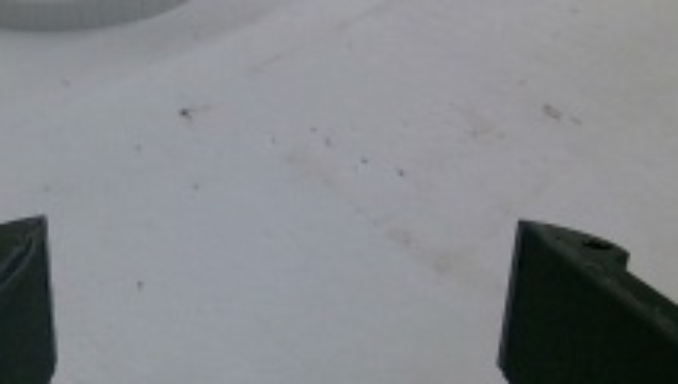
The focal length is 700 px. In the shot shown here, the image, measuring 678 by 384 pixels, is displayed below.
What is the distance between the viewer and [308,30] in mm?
329

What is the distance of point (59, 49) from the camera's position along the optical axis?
0.30 meters

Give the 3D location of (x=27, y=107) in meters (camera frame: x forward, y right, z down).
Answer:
(0.272, -0.129, -0.036)

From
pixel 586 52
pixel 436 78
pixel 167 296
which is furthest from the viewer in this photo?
pixel 586 52

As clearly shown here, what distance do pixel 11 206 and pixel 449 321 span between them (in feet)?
0.50

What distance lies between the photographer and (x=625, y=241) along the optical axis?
249mm

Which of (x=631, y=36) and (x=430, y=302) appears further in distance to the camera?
(x=631, y=36)

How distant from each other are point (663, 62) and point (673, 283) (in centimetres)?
12.8

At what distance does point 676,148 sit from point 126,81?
0.712ft

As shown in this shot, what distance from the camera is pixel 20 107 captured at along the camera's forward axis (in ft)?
0.89

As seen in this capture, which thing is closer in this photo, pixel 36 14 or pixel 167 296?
pixel 167 296

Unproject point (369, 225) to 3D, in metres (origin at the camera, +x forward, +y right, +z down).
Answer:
(0.243, 0.009, 0.012)

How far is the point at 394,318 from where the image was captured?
0.706 feet

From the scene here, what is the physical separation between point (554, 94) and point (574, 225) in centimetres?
7.5

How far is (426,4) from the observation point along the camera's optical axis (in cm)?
35.3

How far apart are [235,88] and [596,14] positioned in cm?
17.8

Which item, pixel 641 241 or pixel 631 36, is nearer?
pixel 641 241

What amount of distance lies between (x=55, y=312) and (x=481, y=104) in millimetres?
186

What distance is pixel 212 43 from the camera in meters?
0.32

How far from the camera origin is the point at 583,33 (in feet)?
1.12

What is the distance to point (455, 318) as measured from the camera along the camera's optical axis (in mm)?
218

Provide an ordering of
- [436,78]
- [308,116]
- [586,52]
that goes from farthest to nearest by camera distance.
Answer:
[586,52]
[436,78]
[308,116]

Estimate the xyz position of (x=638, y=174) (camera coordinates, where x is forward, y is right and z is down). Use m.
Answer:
(0.275, 0.106, -0.006)
